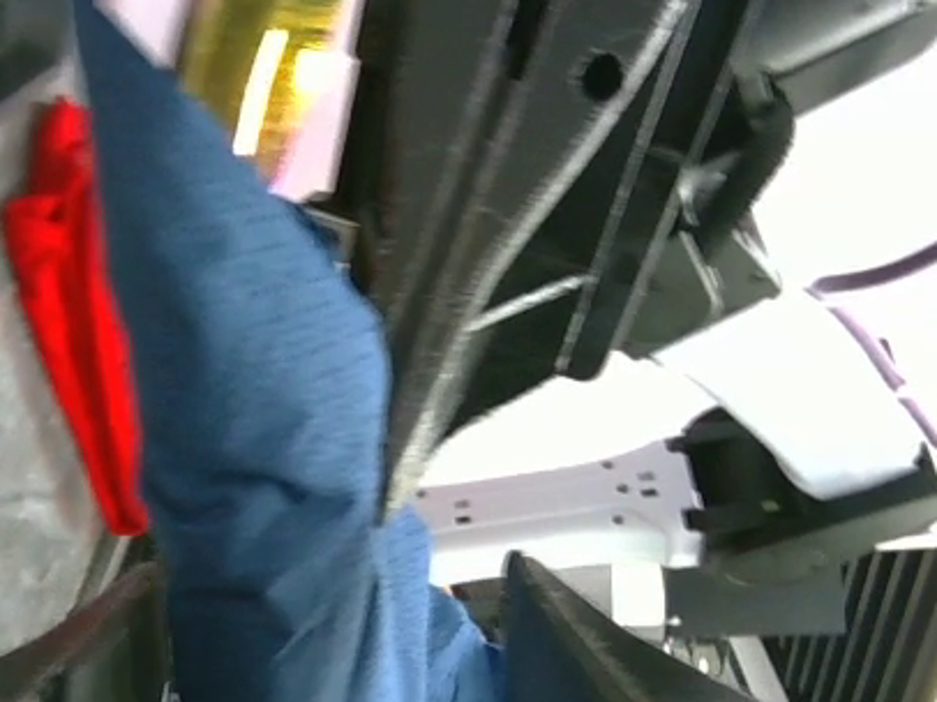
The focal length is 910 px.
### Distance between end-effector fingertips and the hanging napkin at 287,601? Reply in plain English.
About 3.5 cm straight-line.

